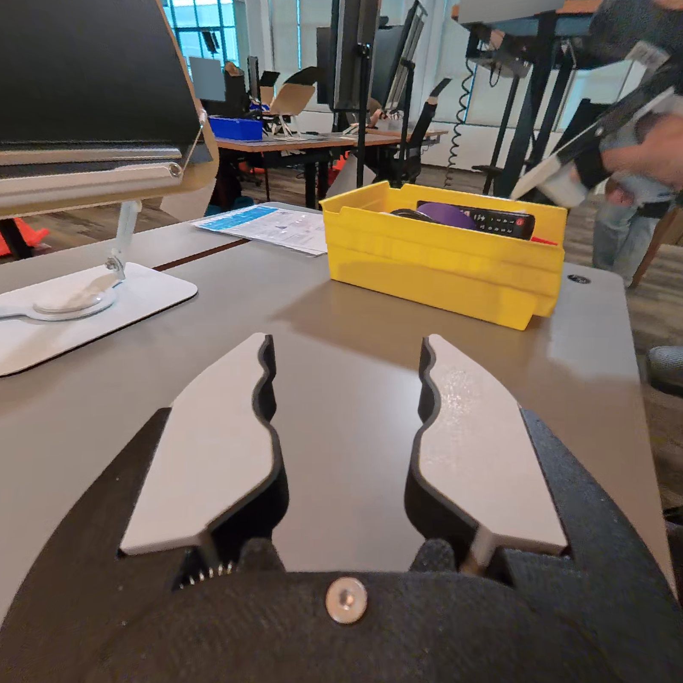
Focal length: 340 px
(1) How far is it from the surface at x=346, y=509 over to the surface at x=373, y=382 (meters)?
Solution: Straight line: 0.127 m.
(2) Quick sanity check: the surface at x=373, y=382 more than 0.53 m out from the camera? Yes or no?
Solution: No
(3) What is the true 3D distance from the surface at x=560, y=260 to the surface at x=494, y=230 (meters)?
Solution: 0.162 m
